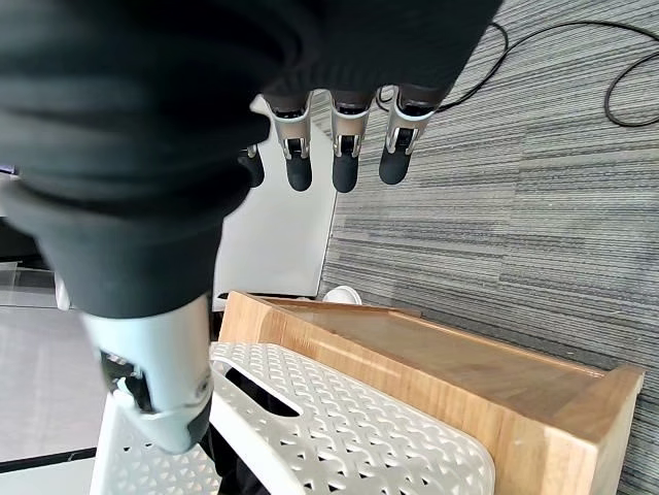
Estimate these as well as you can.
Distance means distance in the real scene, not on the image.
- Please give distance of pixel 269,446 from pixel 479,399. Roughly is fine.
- about 11 centimetres
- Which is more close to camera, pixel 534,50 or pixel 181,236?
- pixel 181,236
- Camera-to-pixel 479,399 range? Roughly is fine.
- about 17 centimetres
